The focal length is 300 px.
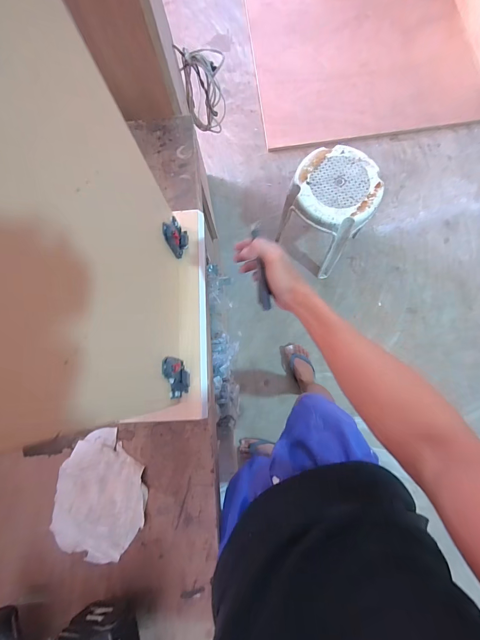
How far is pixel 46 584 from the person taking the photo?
1.743 ft

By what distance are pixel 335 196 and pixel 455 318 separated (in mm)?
866

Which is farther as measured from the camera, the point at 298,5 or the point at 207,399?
the point at 298,5

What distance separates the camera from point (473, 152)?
5.612ft

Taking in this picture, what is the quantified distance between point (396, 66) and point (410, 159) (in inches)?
27.74

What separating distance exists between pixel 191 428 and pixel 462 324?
1.424 meters

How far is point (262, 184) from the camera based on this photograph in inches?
62.72

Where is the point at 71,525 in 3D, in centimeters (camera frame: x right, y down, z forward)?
(-30.4, 36.9, 54.2)

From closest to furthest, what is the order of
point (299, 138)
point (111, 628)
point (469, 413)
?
1. point (111, 628)
2. point (469, 413)
3. point (299, 138)

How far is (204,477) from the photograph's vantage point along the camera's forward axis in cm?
54.4

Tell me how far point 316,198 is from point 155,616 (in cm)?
118.3

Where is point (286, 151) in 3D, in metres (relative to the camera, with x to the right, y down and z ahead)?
(0.261, -0.950, 1.693)

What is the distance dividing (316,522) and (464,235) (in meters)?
1.732

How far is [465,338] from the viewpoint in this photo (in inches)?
54.64

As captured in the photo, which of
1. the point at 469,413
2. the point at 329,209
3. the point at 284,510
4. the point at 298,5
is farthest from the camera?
the point at 298,5

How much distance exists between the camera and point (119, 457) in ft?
1.831

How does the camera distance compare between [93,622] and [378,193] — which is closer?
[93,622]

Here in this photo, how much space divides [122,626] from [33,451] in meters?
0.328

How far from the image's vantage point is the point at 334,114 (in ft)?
5.844

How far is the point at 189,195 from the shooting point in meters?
0.662

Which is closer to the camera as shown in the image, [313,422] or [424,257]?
[313,422]

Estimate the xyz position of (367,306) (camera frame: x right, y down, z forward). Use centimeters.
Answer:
(60.9, -6.6, 143.6)

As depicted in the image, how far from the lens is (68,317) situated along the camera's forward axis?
0.786ft
